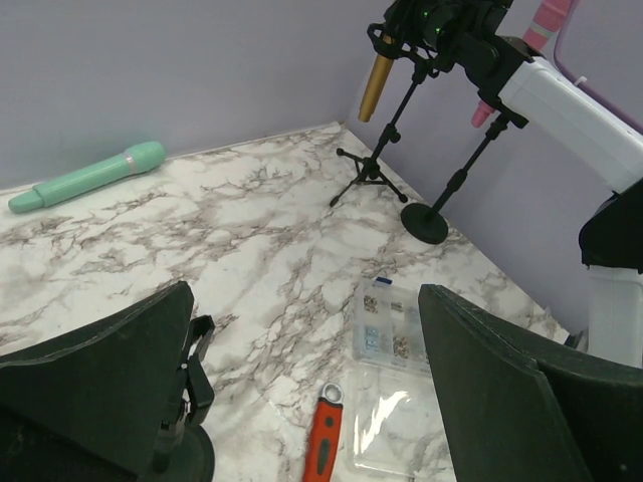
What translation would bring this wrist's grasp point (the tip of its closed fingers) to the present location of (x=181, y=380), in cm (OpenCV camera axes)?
(-8.7, 7.0, 10.8)

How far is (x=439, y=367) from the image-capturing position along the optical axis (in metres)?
0.125

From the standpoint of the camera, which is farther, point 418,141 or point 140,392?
point 418,141

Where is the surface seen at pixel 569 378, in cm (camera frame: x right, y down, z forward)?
(3.9, 2.1, 6.2)

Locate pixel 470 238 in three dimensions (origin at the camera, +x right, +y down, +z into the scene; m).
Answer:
(0.341, -0.017, 0.914)

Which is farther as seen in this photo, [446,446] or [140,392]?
[446,446]

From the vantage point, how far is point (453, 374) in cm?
11.1

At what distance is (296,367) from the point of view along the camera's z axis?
0.536 metres

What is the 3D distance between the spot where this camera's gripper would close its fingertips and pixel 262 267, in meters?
0.485

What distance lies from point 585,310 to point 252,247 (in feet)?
2.234

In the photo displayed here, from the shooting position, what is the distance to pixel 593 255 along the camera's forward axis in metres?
0.449

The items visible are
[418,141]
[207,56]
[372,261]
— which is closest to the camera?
[207,56]

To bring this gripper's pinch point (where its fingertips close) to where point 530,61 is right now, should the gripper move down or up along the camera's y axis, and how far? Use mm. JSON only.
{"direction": "up", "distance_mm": 233}

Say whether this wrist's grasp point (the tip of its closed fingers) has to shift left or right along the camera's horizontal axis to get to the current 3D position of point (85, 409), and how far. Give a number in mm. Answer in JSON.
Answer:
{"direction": "left", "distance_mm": 44}

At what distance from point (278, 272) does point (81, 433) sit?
54.8 centimetres

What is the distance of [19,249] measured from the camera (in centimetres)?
50.3

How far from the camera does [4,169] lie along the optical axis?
0.536 meters

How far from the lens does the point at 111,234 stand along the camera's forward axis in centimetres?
56.5

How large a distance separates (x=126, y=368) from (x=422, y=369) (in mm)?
556

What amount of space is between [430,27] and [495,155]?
388 mm

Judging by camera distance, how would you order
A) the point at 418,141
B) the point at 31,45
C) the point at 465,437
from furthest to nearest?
1. the point at 418,141
2. the point at 31,45
3. the point at 465,437

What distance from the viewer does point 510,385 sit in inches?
3.10

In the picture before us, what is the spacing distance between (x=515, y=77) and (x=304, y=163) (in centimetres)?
46.9

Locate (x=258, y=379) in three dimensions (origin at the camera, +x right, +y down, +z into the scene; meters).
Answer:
(-0.084, 0.172, 0.505)

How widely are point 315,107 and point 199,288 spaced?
0.548 m

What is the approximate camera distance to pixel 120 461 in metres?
0.096

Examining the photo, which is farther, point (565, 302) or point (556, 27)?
point (565, 302)
